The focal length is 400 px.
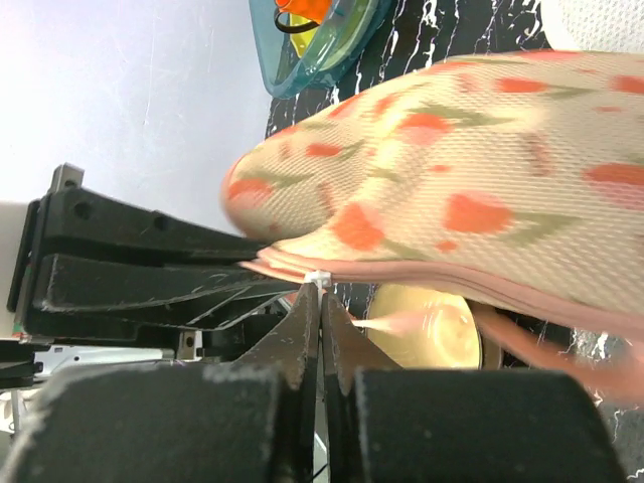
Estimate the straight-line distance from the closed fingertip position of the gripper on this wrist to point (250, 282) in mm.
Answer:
49

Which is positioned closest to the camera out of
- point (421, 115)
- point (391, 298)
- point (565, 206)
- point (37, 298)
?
point (565, 206)

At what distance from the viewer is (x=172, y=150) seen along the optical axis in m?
0.774

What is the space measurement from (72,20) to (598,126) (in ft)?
2.526

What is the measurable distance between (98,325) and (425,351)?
0.289m

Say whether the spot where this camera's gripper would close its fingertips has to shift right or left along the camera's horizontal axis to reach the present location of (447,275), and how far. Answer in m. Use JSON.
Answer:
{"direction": "right", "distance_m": 0.044}

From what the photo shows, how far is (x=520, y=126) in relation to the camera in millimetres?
156

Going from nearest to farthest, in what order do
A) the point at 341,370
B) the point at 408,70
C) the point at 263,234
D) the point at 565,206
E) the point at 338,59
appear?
the point at 341,370 → the point at 565,206 → the point at 263,234 → the point at 408,70 → the point at 338,59

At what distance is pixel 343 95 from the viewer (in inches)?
21.86

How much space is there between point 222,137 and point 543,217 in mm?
766

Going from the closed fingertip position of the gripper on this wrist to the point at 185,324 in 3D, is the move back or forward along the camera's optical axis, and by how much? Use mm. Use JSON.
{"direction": "forward", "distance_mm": 57}

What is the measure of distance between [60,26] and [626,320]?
0.814 metres

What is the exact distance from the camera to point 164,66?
71.4cm

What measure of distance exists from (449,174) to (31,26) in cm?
75.0

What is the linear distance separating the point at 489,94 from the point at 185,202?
2.449ft

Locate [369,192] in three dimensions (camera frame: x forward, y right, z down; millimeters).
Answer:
(167, 18, -22)

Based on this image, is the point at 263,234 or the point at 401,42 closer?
the point at 263,234

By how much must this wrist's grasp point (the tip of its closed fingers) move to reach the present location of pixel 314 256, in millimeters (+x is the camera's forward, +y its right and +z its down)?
(10, -3, -15)

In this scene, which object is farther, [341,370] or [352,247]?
[352,247]

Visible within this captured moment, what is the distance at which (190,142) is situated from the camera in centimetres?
78.3

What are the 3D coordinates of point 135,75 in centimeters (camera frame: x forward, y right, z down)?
(69.8, -34.1, -30.4)

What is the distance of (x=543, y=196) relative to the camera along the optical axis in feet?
0.441

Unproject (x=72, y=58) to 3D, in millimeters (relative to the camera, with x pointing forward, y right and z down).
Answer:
(647, -420, -311)

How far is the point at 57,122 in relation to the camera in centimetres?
66.9

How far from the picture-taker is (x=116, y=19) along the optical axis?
654 millimetres

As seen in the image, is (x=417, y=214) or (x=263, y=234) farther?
(x=263, y=234)

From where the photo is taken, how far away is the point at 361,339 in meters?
0.092
